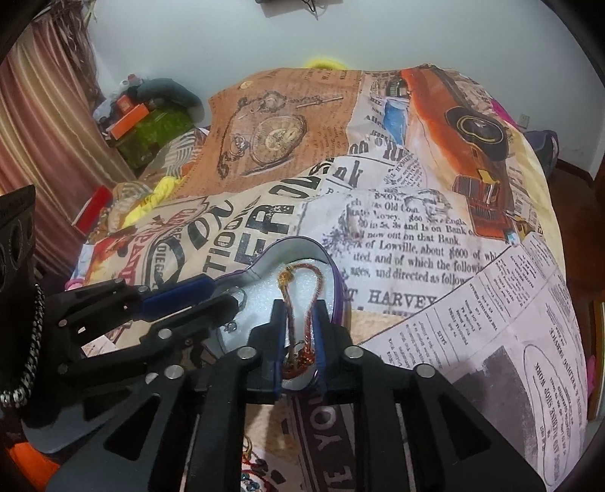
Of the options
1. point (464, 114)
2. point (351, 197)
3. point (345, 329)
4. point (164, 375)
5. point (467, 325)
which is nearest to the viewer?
point (164, 375)

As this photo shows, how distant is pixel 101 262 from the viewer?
0.928ft

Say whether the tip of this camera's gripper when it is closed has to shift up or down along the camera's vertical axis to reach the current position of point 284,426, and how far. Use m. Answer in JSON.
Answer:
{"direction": "down", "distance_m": 0.071}

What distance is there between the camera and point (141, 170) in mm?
1394

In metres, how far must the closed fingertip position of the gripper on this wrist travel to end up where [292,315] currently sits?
0.003

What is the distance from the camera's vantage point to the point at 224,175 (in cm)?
44.7

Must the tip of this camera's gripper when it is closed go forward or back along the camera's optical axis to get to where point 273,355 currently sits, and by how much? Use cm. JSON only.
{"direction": "back", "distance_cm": 5.1}

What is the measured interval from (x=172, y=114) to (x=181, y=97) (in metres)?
0.15

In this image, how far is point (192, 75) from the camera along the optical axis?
3.679ft

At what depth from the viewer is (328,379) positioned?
6.9 cm

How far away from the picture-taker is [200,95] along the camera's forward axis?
125.5 cm

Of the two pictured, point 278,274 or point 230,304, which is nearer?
point 230,304

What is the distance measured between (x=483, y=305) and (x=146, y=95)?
5.612 ft

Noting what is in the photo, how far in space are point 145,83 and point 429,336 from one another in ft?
5.80

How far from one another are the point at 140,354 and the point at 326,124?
41.1cm

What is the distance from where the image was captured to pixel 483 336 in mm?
105

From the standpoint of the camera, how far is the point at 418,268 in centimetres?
14.9

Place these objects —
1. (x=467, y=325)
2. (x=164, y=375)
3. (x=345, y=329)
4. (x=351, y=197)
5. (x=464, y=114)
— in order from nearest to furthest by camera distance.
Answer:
(x=164, y=375) → (x=345, y=329) → (x=467, y=325) → (x=351, y=197) → (x=464, y=114)

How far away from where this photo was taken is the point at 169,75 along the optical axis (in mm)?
1113

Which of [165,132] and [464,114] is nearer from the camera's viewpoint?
[464,114]

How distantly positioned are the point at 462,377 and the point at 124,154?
193.3cm

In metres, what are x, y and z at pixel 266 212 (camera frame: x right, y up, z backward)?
(-0.026, 0.035, -0.209)

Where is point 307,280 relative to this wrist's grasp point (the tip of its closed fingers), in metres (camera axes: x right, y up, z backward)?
(0.007, 0.018, -0.016)

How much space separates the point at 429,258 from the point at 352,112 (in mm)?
332

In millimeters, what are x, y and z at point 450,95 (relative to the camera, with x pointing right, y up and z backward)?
(352, 348, -351)

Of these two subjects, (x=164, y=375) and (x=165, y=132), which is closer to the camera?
(x=164, y=375)

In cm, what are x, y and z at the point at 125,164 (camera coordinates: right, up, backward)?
(-129.1, 66.0, -135.2)
